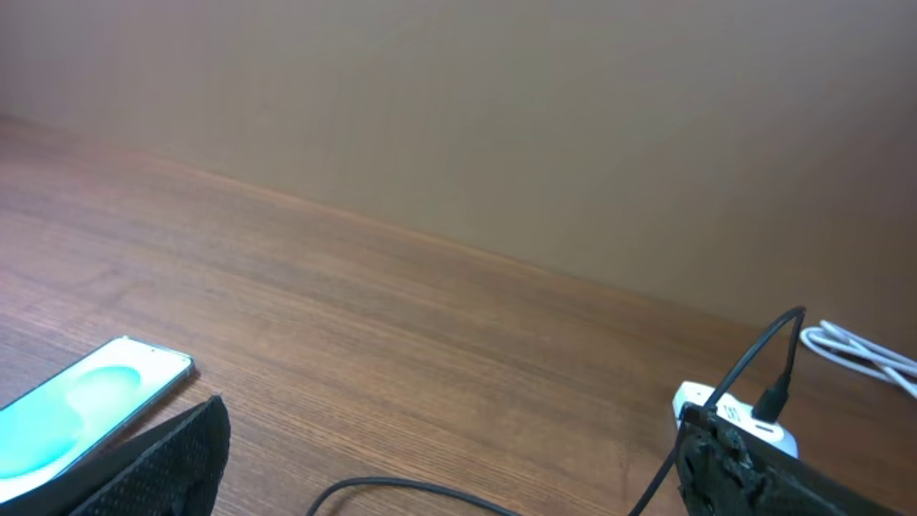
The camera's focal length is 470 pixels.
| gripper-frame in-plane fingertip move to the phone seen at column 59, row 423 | 9 inches to the left and 5 inches down |
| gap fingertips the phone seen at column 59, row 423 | 12 inches |
